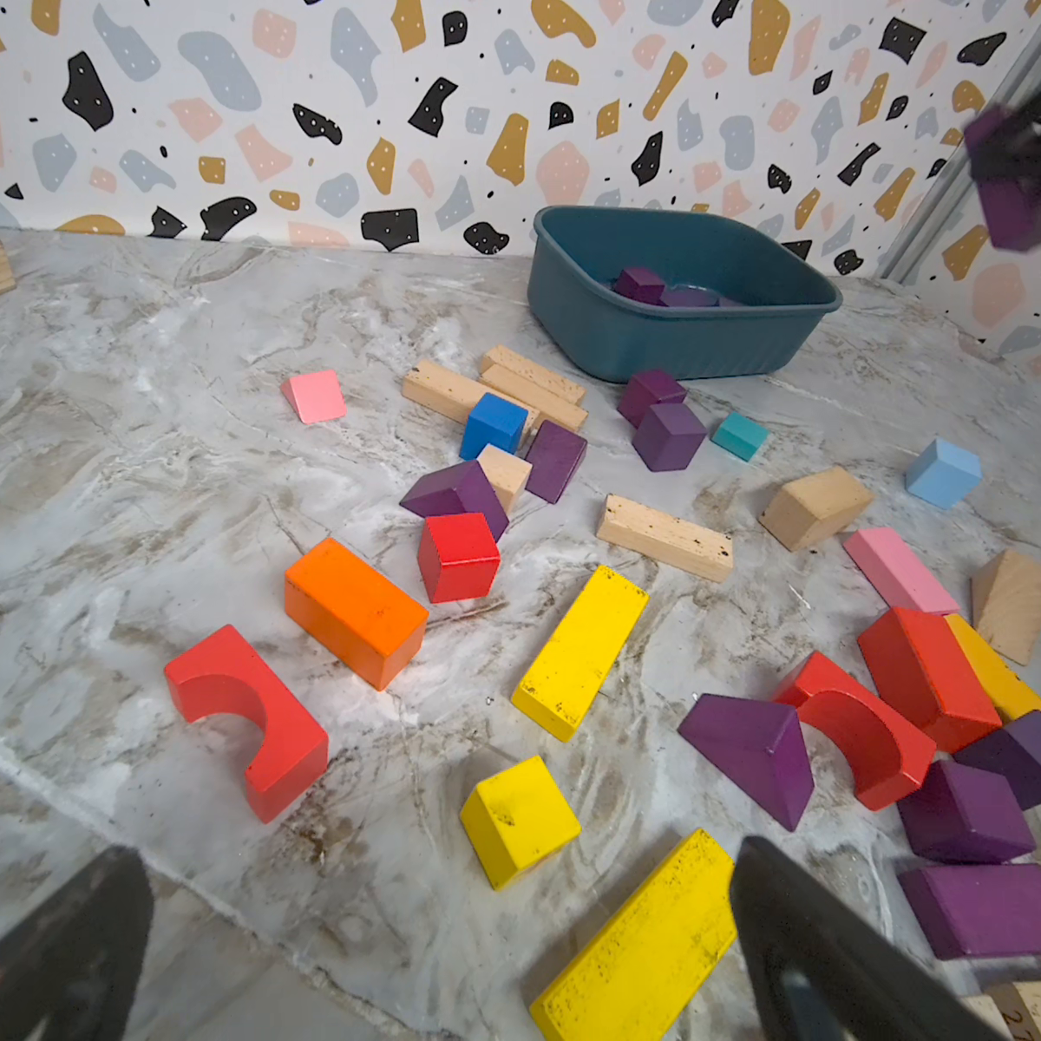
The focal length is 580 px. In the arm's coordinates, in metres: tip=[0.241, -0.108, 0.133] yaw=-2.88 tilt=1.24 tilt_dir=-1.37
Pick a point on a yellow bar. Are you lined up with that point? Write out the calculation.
Yellow bar: at (632, 978)
Going straight down, the gripper lands at: (370, 992)
Gap right in the picture ≈ 0.081 m
Gap up in the picture ≈ 0.004 m
Picture right, in the arm's axes = (cos(yaw), sin(yaw)) = (cos(-2.88), sin(-2.88)) = (-0.966, -0.259)
Picture up, in the arm's axes = (-sin(yaw), cos(yaw)) = (0.259, -0.966)
Move = gap right * picture right + gap up * picture up = 0.081 * (-0.966, -0.259) + 0.004 * (0.259, -0.966) = (-0.077, -0.025) m
Goal = tip + move = (0.241, -0.108) + (-0.077, -0.025) = (0.164, -0.133) m
Length of the move = sqrt((-0.077)^2 + (-0.025)^2) = 0.081 m
Lined up (within 0.02 m)? 0.081 >= 0.02, so no
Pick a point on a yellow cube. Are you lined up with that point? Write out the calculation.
Yellow cube: at (516, 815)
Going straight down, the gripper lands at: (370, 992)
Gap right in the picture ≈ 0.043 m
Gap up in the picture ≈ 0.043 m
Picture right, in the arm's axes = (cos(yaw), sin(yaw)) = (cos(-2.88), sin(-2.88)) = (-0.966, -0.259)
Picture up, in the arm's axes = (-sin(yaw), cos(yaw)) = (0.259, -0.966)
Move = gap right * picture right + gap up * picture up = 0.043 * (-0.966, -0.259) + 0.043 * (0.259, -0.966) = (-0.030, -0.053) m
Goal = tip + move = (0.241, -0.108) + (-0.030, -0.053) = (0.211, -0.161) m
Length of the move = sqrt((-0.030)^2 + (-0.053)^2) = 0.061 m
Lined up (within 0.02 m)? 0.061 >= 0.02, so no
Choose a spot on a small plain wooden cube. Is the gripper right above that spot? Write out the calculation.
Small plain wooden cube: at (823, 500)
Going straight down, the gripper lands at: (370, 992)
Gap right in the picture ≈ 0.247 m
Gap up in the picture ≈ 0.225 m
Picture right, in the arm's axes = (cos(yaw), sin(yaw)) = (cos(-2.88), sin(-2.88)) = (-0.966, -0.259)
Picture up, in the arm's axes = (-sin(yaw), cos(yaw)) = (0.259, -0.966)
Move = gap right * picture right + gap up * picture up = 0.247 * (-0.966, -0.259) + 0.225 * (0.259, -0.966) = (-0.180, -0.281) m
Goal = tip + move = (0.241, -0.108) + (-0.180, -0.281) = (0.061, -0.389) m
Length of the move = sqrt((-0.180)^2 + (-0.281)^2) = 0.334 m
Lined up (within 0.02 m)? 0.334 >= 0.02, so no
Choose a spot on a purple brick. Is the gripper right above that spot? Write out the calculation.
Purple brick: at (748, 735)
Going straight down, the gripper lands at: (370, 992)
Gap right in the picture ≈ 0.147 m
Gap up in the picture ≈ 0.083 m
Picture right, in the arm's axes = (cos(yaw), sin(yaw)) = (cos(-2.88), sin(-2.88)) = (-0.966, -0.259)
Picture up, in the arm's axes = (-sin(yaw), cos(yaw)) = (0.259, -0.966)
Move = gap right * picture right + gap up * picture up = 0.147 * (-0.966, -0.259) + 0.083 * (0.259, -0.966) = (-0.121, -0.118) m
Goal = tip + move = (0.241, -0.108) + (-0.121, -0.118) = (0.120, -0.226) m
Length of the move = sqrt((-0.121)^2 + (-0.118)^2) = 0.169 m
Lined up (within 0.02 m)? 0.169 >= 0.02, so no
